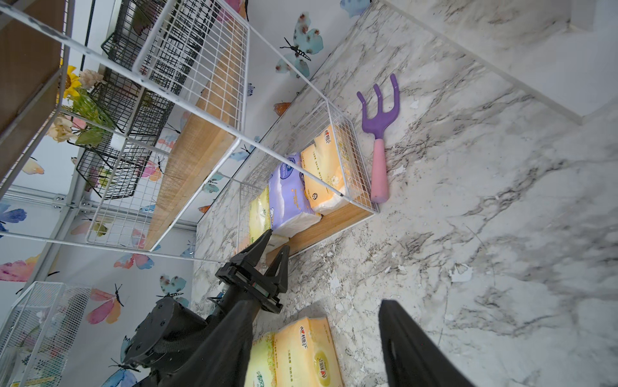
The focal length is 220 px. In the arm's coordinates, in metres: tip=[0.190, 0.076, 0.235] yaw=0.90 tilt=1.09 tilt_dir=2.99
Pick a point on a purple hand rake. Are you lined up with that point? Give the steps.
Purple hand rake: pixel (379, 110)
Going straight down, the gripper lands at: (452, 305)
Offset right in the image: about -0.048 m
Offset up in the image: about 0.297 m
Image right, in the arm's axes = (cos(yaw), sin(yaw)) = (cos(0.90), sin(0.90)) = (0.622, 0.783)
Image up, in the arm's axes = (-sin(yaw), cos(yaw)) = (-0.783, 0.622)
Move = offset right * image right + offset up * image up = -0.048 * (0.622, 0.783) + 0.297 * (-0.783, 0.622) = (-0.262, 0.147) m
Goal = tip + move = (0.190, 0.076) + (-0.262, 0.147) = (-0.072, 0.223) m
Length of the move = sqrt((-0.262)^2 + 0.147^2) = 0.300 m
Lined up (within 0.02 m)? 0.300 >= 0.02, so no
